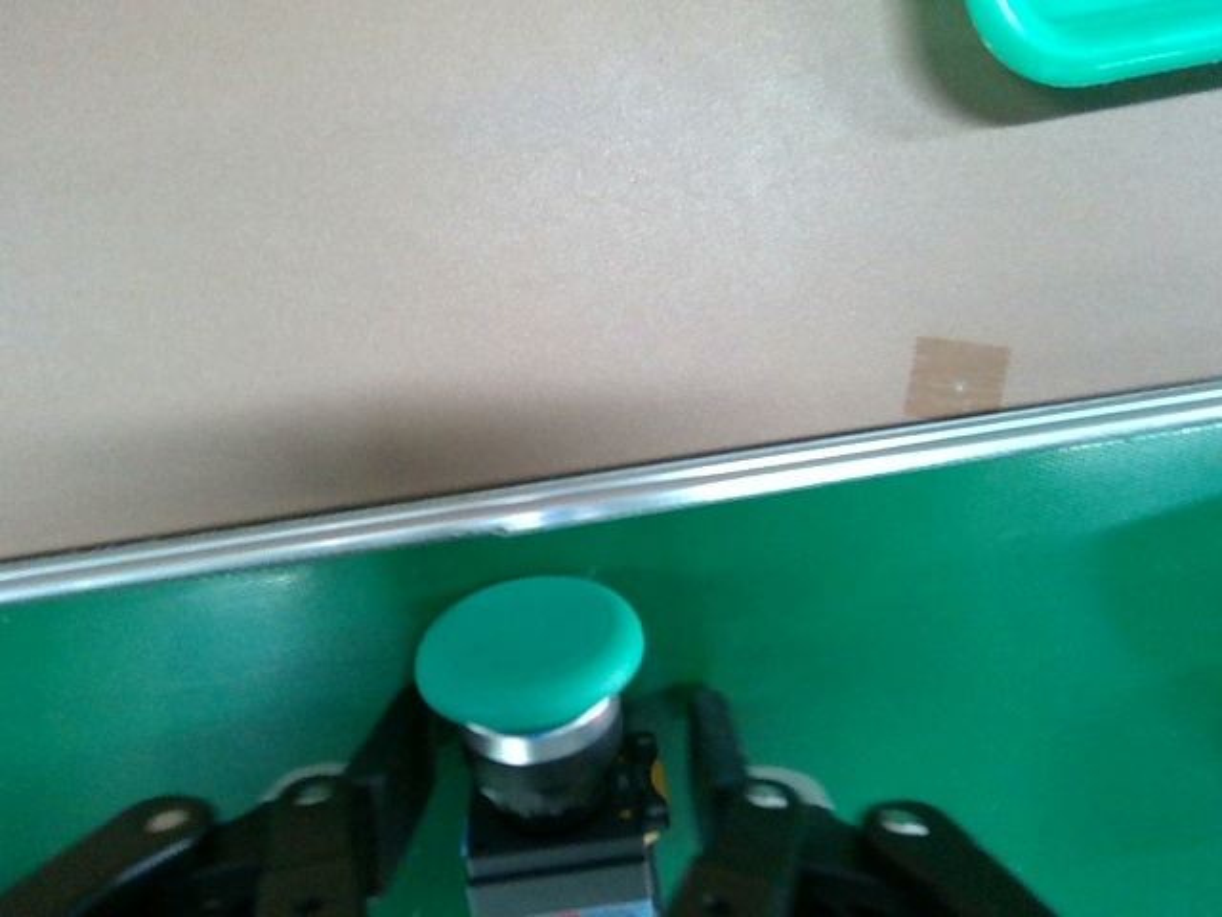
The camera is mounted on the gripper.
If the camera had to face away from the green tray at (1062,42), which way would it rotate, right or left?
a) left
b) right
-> a)
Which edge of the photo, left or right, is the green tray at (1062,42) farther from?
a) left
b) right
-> a)
